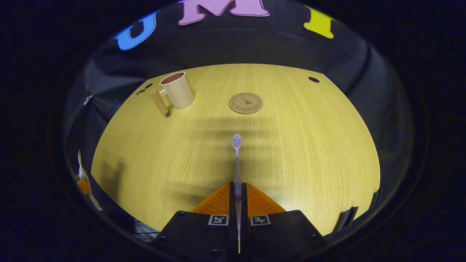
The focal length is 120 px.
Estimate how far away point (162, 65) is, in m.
0.459
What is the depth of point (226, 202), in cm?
9.2
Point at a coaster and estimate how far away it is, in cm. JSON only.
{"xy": [245, 104], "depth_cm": 29.4}
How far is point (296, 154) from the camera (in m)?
0.204
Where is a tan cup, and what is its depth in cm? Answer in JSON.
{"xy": [173, 84], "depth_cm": 23.9}
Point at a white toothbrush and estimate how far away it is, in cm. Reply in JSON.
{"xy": [237, 138], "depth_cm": 18.4}
